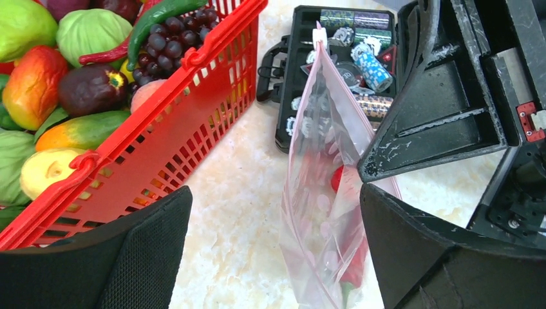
Estimate how far the green pepper near x=152, y=15 sits to the left or right of the gripper tips.
A) 16.4cm left B) 16.4cm right
-> A
What's the sideways correction so the jaws line up with the cabbage near x=93, y=29?
A) 24.6cm right B) 24.6cm left
-> B
